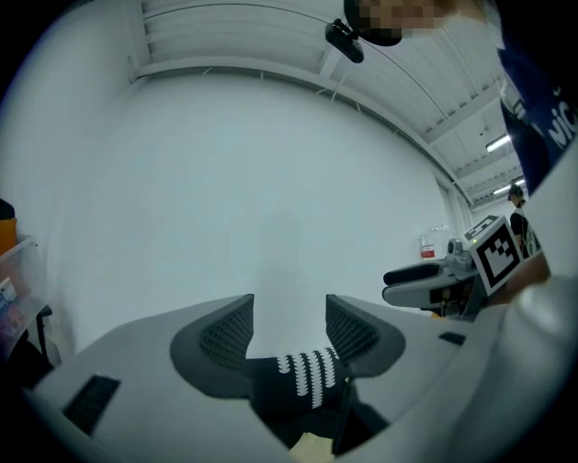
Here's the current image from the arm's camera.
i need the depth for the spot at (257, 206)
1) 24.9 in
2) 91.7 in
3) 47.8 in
1

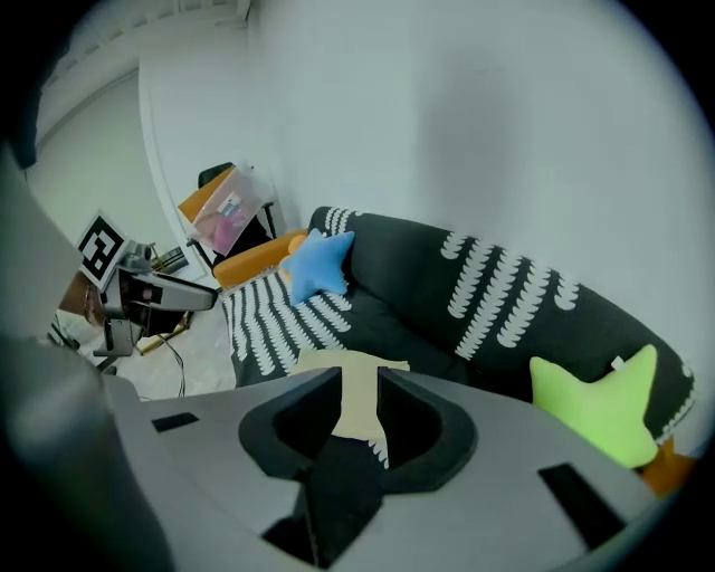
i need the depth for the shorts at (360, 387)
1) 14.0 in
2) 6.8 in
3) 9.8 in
1

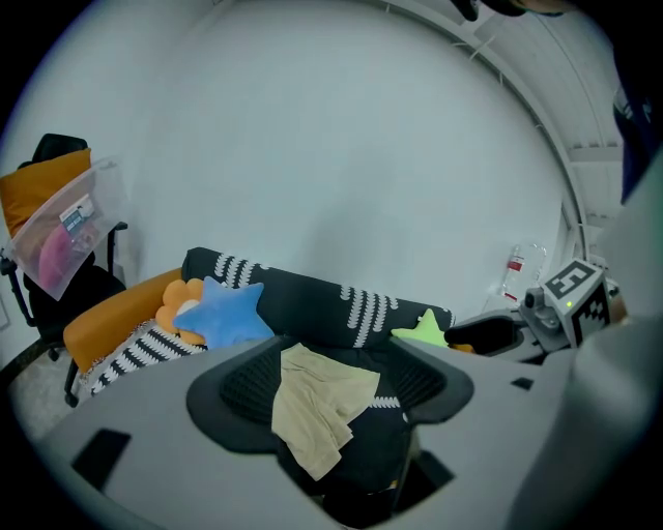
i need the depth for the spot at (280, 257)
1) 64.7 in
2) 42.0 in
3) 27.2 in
3

